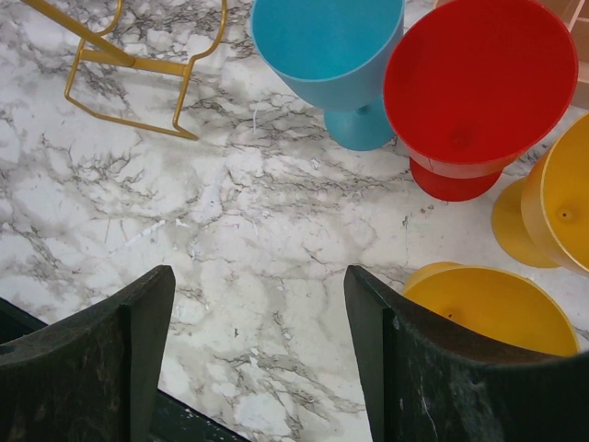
**Question:** If I stand where the camera is, which way do I move my hand to go from the blue cup located at [325, 40] to the red cup located at [482, 77], right or left?
**Answer:** right

**Question:** If a pointer landed on the red cup located at [482, 77] when it was meant for the blue cup located at [325, 40], which direction would correct it, left or right?
**Answer:** left

